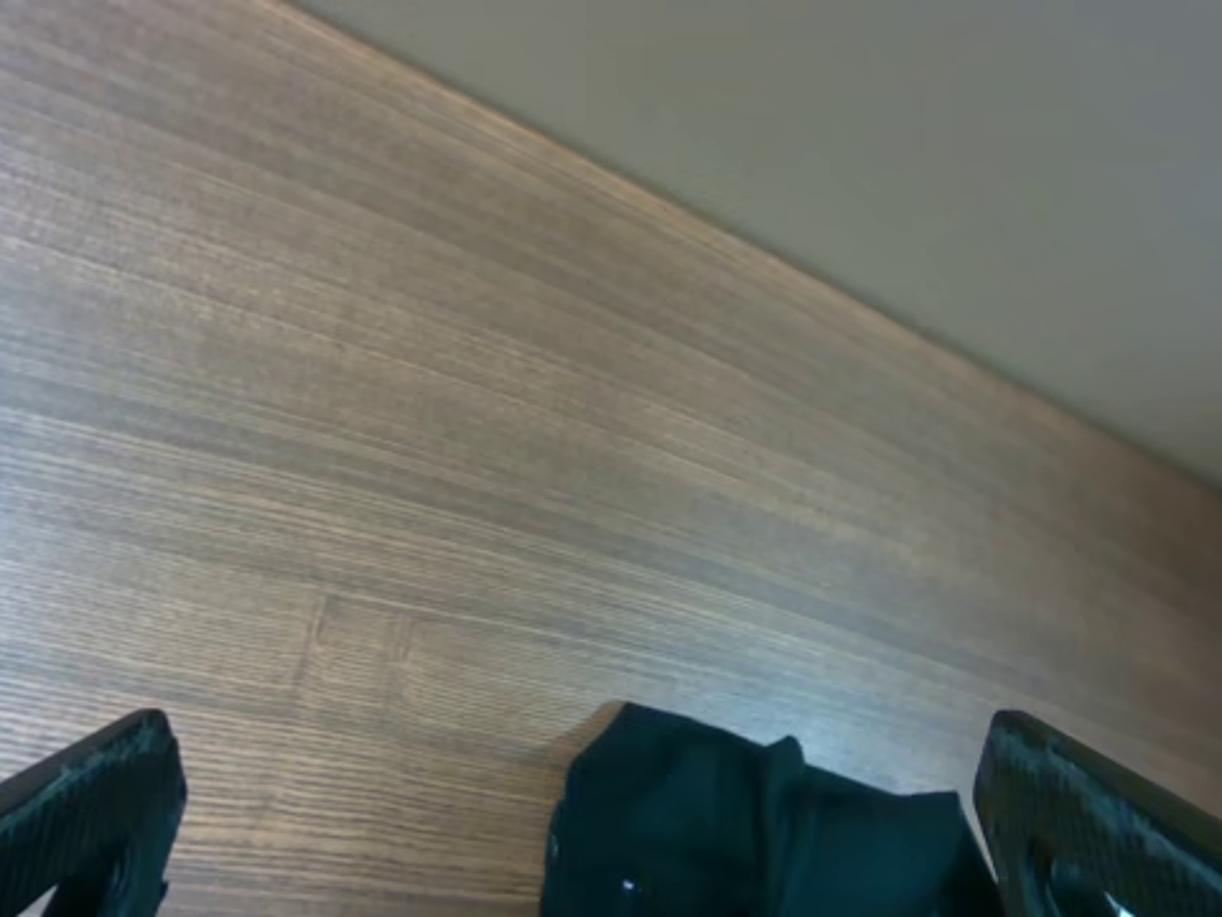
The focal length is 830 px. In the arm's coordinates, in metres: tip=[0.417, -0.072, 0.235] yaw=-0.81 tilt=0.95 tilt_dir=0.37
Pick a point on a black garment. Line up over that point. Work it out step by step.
Black garment: pixel (706, 829)
Going straight down, the gripper lands at: (253, 783)
Offset right in the picture ≈ 0.195 m
Offset up in the picture ≈ -0.016 m
Picture right, in the arm's axes = (cos(yaw), sin(yaw)) = (cos(-0.81), sin(-0.81)) = (0.689, -0.724)
Picture up, in the arm's axes = (-sin(yaw), cos(yaw)) = (0.724, 0.689)
Move = offset right × picture right + offset up × picture up = 0.195 × (0.689, -0.724) + (-0.016) × (0.724, 0.689) = (0.123, -0.152) m
Target = tip + move = (0.417, -0.072) + (0.123, -0.152) = (0.540, -0.224) m
Distance to move = √(0.123² + (-0.152)²) = 0.196 m
Lined up before the move (within 0.02 m)? 0.196 ≥ 0.02, so no
